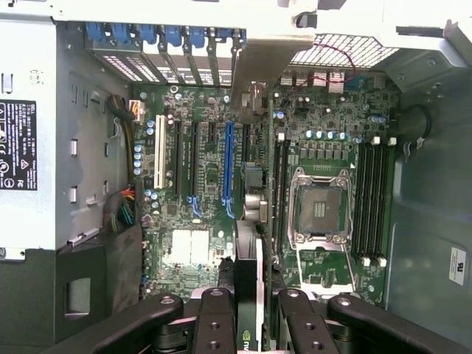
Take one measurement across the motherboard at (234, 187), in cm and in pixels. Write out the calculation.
Physical span: about 30.6 cm
Edges: (143, 185), (390, 191)
Span in pixels = sqrt((390 - 143)^2 + (191 - 185)^2) = 247 px
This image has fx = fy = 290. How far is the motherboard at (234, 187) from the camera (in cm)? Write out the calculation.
Distance from the camera = focal length * physical span / span in pixels = 290 * 30.6 / 247 = 35.9 cm
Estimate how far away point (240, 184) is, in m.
0.356
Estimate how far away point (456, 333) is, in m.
0.247
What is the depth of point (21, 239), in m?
0.211
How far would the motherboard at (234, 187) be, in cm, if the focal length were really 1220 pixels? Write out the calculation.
Distance from the camera = focal length * physical span / span in pixels = 1220 * 30.6 / 247 = 151.1 cm
